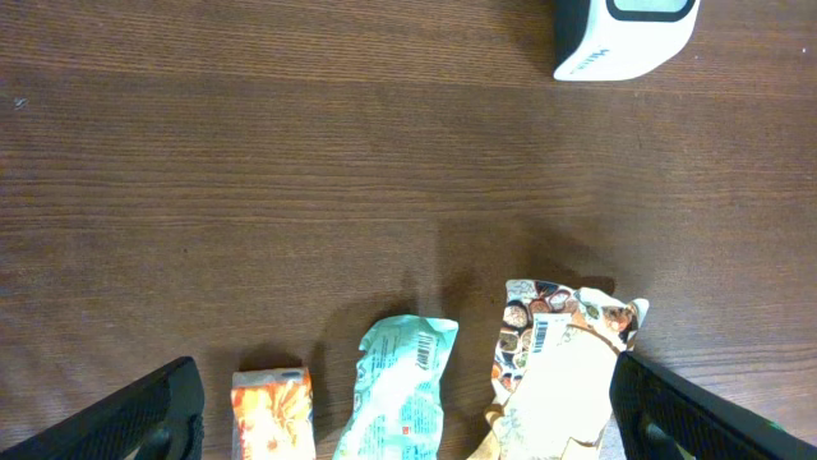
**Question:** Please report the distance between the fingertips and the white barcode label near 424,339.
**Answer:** 19.9cm

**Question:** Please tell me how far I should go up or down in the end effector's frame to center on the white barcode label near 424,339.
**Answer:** down: 12.3cm

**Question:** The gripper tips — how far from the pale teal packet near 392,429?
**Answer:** 21.8cm

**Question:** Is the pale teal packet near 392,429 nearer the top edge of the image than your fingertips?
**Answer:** no

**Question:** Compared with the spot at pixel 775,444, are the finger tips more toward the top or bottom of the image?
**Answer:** top

